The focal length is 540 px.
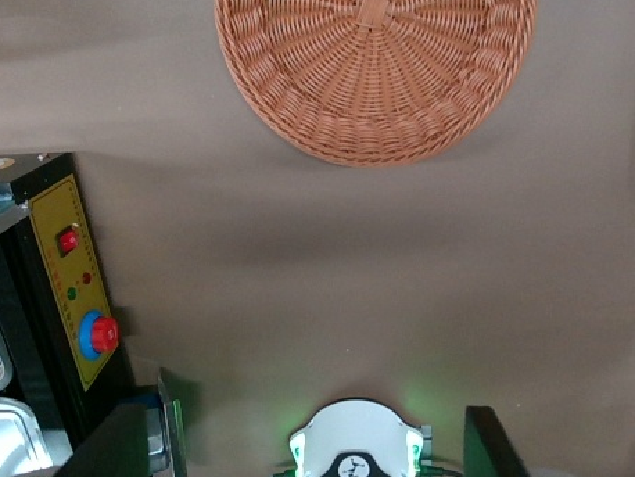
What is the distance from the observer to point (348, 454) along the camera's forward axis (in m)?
0.646

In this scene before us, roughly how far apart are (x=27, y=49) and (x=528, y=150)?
54.8 cm

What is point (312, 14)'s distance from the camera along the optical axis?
0.534m

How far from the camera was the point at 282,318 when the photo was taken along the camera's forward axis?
69.6cm

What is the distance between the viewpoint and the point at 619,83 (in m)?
0.546

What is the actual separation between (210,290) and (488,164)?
0.371m

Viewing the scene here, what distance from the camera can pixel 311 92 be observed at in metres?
0.562

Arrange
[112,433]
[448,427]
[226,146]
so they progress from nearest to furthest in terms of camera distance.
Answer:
[112,433] → [226,146] → [448,427]

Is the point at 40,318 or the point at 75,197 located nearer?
the point at 40,318

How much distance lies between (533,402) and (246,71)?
0.569m

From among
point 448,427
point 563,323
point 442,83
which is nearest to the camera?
point 442,83

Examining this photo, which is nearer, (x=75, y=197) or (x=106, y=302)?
(x=75, y=197)

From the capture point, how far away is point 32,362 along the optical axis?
573mm

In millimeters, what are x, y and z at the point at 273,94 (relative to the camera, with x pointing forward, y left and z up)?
(545, 43, 144)

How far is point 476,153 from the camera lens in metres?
0.588

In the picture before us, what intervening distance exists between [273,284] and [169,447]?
24.7cm

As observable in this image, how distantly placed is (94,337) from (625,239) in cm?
62.9

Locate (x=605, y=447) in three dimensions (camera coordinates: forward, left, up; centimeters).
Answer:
(74.5, -41.5, -30.1)

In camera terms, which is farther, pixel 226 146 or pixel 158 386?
pixel 158 386

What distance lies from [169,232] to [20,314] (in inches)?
7.12

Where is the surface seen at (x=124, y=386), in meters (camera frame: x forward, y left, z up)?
(0.728, 0.256, -0.196)

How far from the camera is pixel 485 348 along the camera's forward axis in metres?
0.692

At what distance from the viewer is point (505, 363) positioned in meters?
0.700
